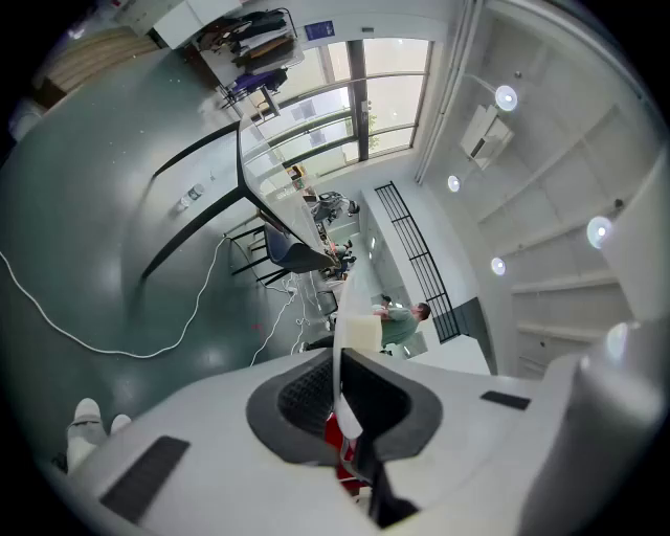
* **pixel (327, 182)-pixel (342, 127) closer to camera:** pixel (342, 127)
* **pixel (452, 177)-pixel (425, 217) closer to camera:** pixel (452, 177)
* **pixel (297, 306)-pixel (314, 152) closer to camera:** pixel (297, 306)
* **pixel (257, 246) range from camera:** 1.56 m
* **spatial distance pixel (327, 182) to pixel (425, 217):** 3.67 m
